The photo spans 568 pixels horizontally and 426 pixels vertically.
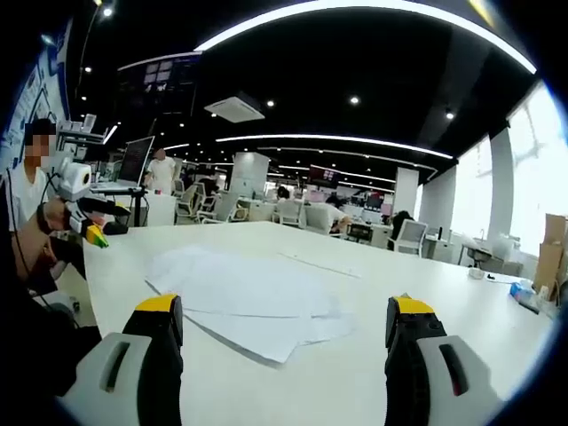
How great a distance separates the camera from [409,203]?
15.715 ft

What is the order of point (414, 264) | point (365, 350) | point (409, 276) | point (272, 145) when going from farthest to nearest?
point (272, 145), point (414, 264), point (409, 276), point (365, 350)

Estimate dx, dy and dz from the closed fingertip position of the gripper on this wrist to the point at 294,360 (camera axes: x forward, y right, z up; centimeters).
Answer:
(5.7, 0.1, -12.9)

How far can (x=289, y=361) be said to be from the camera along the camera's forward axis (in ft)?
0.599

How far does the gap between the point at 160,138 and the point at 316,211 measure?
6.123 meters

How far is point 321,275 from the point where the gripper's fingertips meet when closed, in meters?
0.403

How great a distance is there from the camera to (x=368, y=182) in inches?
216.83

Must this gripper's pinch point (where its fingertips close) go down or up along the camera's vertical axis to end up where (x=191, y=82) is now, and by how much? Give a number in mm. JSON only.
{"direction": "up", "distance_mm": 685}

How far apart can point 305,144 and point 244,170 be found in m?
1.985

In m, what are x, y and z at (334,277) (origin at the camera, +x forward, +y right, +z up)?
(0.497, 0.141, -0.174)

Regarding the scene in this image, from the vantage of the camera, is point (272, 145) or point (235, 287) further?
point (272, 145)

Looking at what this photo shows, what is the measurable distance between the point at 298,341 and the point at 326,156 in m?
5.784

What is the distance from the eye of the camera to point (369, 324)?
0.900ft

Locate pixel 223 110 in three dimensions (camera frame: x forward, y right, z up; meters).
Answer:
(3.153, -1.216, 2.100)

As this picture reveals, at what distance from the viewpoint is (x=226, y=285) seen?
0.352 metres

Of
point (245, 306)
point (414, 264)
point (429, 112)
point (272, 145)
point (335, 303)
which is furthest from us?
point (272, 145)

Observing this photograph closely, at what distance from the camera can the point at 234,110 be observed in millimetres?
3153

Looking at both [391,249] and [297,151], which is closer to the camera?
[391,249]

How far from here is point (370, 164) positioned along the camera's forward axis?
547.9 centimetres

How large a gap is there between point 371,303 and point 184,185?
507.9 centimetres

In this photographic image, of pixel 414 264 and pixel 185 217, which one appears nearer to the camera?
pixel 414 264

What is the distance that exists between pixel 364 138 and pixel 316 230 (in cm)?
288.5

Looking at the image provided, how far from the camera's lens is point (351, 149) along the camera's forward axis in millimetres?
4895

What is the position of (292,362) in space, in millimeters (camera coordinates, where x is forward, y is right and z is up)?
(182, 10, -185)

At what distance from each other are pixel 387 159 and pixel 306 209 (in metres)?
3.666

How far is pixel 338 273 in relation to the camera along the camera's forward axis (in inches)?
20.86

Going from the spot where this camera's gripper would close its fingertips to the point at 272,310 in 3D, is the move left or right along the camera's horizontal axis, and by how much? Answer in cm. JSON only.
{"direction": "left", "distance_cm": 3.1}
